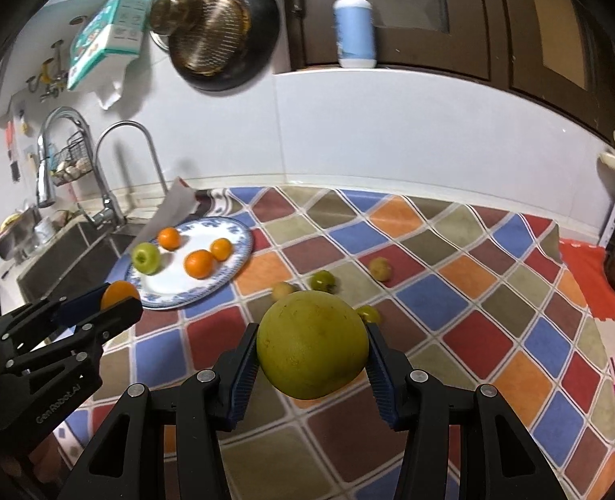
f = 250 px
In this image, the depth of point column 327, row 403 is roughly 17.8 centimetres.
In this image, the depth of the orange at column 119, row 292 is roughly 13.5 centimetres.
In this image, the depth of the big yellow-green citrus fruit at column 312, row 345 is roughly 8.7 centimetres.
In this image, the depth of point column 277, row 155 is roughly 42.2 centimetres.
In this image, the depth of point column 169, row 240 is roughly 36.2 centimetres.
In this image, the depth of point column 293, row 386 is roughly 8.8 centimetres.
